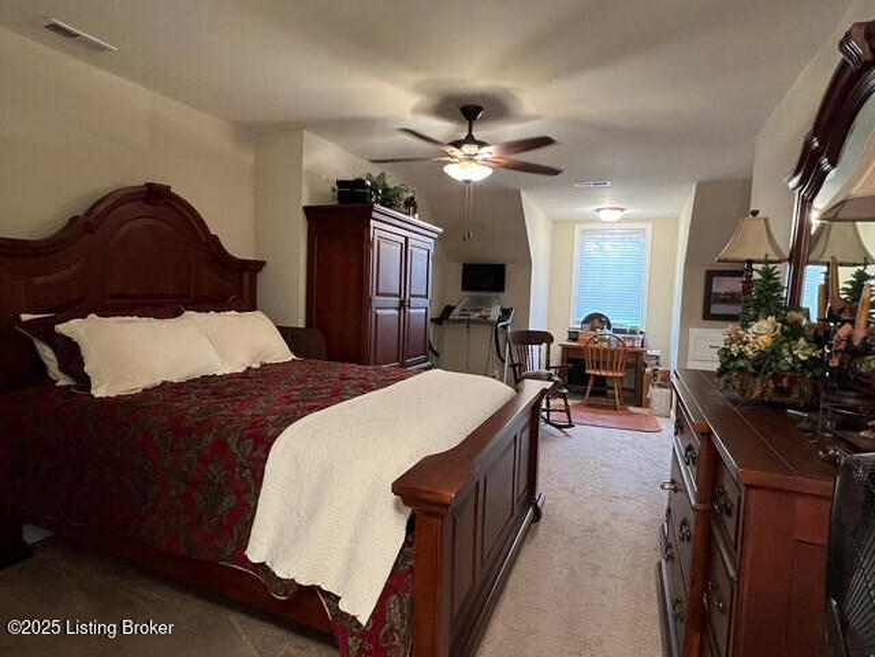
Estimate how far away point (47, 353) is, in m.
2.311
